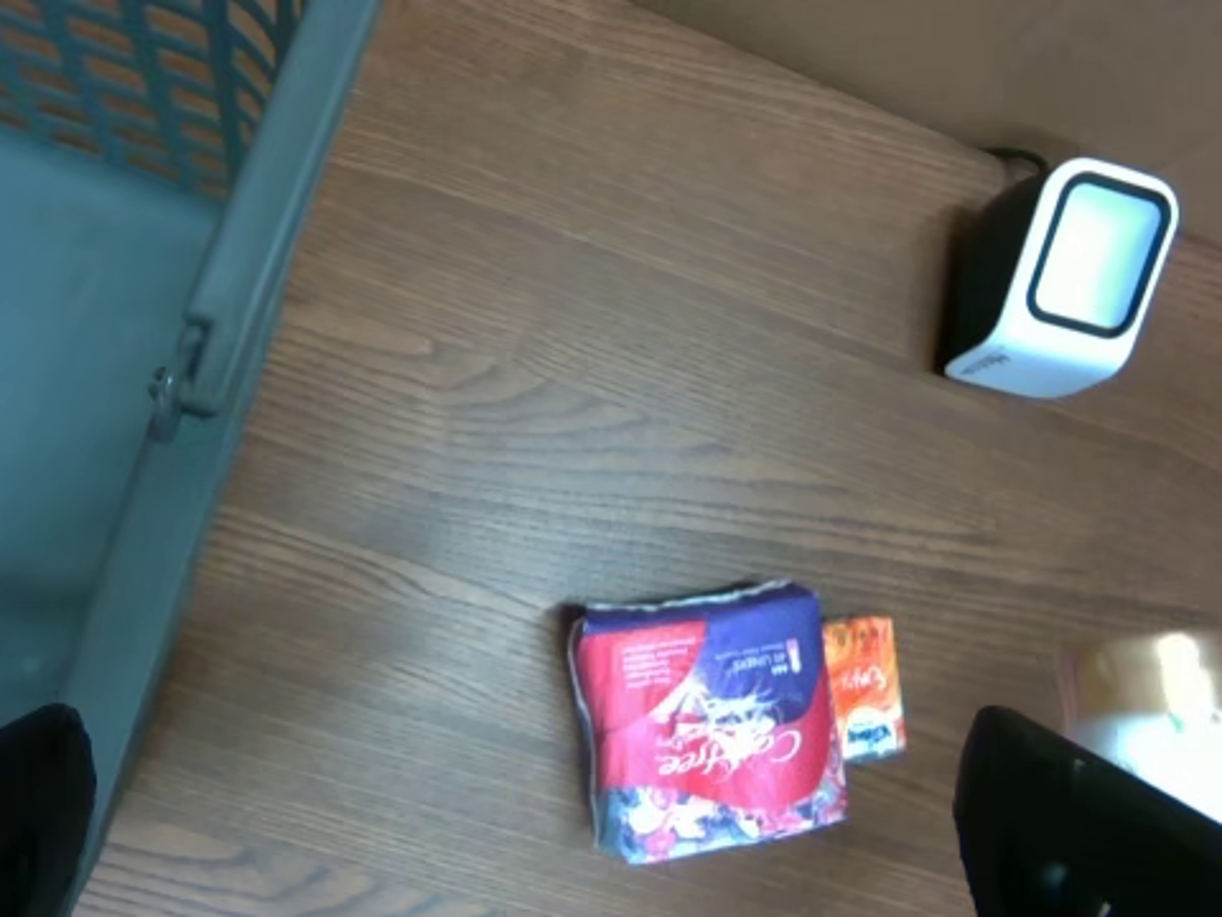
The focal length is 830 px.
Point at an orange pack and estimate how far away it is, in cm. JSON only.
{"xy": [859, 653], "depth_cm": 45.6}
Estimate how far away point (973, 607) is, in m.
0.515
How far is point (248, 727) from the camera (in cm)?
43.0
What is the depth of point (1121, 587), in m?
0.535
